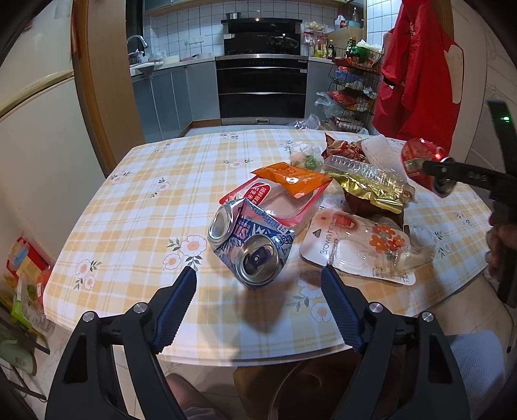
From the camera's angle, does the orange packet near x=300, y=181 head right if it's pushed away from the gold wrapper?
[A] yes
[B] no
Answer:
[B] no
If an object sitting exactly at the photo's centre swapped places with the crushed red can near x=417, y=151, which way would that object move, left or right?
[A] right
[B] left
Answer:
[A] right
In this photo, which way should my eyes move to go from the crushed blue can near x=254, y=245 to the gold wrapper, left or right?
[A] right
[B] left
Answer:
[A] right
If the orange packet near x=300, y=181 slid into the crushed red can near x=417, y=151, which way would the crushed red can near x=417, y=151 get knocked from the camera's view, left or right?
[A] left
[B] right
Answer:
[B] right
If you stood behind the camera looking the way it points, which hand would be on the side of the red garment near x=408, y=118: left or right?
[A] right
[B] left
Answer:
[A] right
